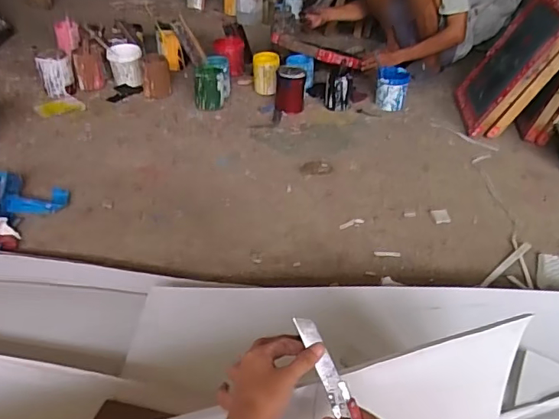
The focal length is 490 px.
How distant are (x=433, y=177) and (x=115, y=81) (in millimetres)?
1251

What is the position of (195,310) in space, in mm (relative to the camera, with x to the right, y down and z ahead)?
(-147, 178, 869)

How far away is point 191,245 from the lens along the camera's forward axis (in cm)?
116.6

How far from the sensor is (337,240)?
1.194 m

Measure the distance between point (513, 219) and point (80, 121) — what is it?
1.374 meters

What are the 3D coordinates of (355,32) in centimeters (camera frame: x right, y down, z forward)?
(37.3, -87.1, 239.2)

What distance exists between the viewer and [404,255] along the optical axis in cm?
114.7

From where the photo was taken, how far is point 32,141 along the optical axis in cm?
154.1

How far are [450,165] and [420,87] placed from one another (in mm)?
617

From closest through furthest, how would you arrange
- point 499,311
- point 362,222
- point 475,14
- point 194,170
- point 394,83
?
point 499,311, point 362,222, point 194,170, point 394,83, point 475,14

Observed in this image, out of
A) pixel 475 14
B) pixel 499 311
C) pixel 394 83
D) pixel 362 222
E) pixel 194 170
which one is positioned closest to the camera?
pixel 499 311

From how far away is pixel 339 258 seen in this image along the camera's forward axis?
3.748 feet

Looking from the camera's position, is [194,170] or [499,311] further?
[194,170]

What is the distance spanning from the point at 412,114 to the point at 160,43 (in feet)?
3.519

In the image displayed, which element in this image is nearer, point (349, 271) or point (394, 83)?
point (349, 271)

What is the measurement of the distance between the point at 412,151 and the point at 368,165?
6.29 inches

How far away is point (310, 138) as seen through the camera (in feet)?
5.264

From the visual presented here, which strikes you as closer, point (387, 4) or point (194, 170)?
point (194, 170)

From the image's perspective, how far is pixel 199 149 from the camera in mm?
1514

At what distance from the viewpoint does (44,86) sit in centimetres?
179.4

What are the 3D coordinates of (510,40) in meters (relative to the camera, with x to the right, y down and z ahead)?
(0.813, -0.594, 1.682)

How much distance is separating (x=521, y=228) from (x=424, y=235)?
0.827 ft

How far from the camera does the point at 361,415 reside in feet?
1.488
